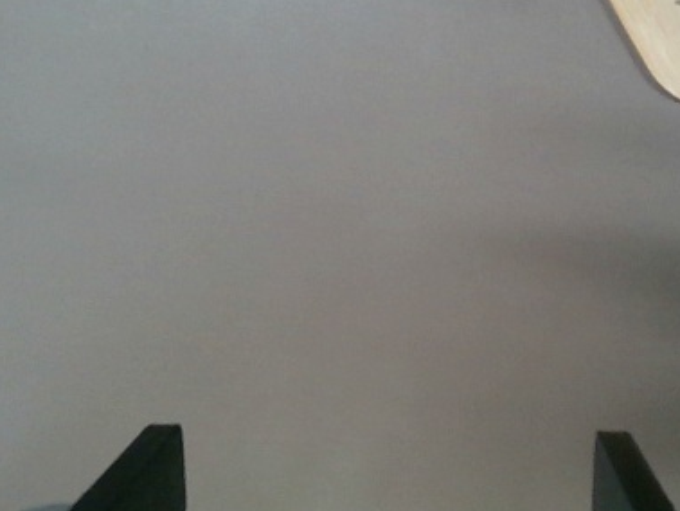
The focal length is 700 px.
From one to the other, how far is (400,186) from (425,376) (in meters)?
0.185

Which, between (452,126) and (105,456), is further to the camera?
(105,456)

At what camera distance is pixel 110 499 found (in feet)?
0.421

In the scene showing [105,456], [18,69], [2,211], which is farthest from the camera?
[105,456]

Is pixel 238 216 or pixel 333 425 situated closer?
pixel 238 216

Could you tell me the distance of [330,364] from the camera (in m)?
0.673

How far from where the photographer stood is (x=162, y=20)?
59.5 centimetres

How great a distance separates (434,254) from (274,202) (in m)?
0.149

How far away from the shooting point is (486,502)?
695mm

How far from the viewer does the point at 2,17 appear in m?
0.618

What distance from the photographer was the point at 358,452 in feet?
2.298

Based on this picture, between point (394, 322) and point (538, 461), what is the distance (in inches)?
7.81

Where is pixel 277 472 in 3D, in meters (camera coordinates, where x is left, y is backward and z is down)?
(0.059, -0.724, 0.215)

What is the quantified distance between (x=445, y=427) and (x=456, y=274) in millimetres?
157

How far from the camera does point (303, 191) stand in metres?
0.622

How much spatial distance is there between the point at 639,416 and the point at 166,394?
454 mm

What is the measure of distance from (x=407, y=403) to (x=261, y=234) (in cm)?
21.1

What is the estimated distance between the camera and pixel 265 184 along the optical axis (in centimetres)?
62.6

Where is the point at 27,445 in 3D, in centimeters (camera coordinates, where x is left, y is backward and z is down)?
(31.1, -76.3, 18.9)

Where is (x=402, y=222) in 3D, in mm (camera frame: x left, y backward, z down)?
(-56, -615, -30)

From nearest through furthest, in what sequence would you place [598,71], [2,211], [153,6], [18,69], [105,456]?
1. [598,71]
2. [153,6]
3. [18,69]
4. [2,211]
5. [105,456]

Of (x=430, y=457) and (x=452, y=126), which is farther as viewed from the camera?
(x=430, y=457)

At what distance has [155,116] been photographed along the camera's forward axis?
623 mm
